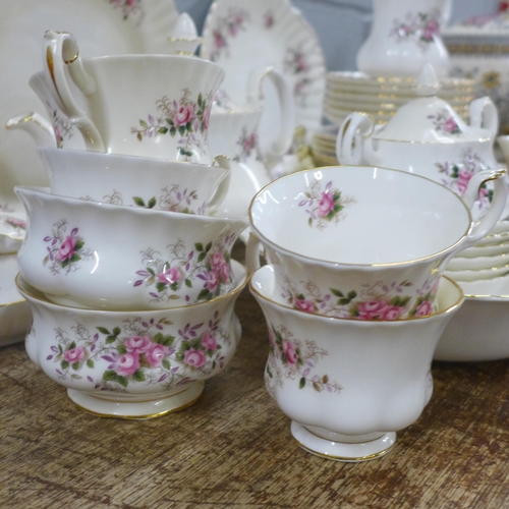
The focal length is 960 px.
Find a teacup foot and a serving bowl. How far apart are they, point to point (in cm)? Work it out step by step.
Teacup foot: pixel (136, 402), depth ≈ 48.3 cm
Serving bowl: pixel (123, 253), depth ≈ 44.9 cm
Difference across the image ≈ 7.5 cm
Depth difference = 48.3 − 44.9 = 3.4 cm
Straight-line distance = √(difference across the image² + depth difference²) = √(7.5² + 3.4²) = 8.2 cm
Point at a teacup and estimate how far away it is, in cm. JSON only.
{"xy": [364, 239], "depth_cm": 49.5}
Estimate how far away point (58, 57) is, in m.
0.451
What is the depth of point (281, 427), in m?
0.475
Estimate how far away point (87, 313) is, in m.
0.449
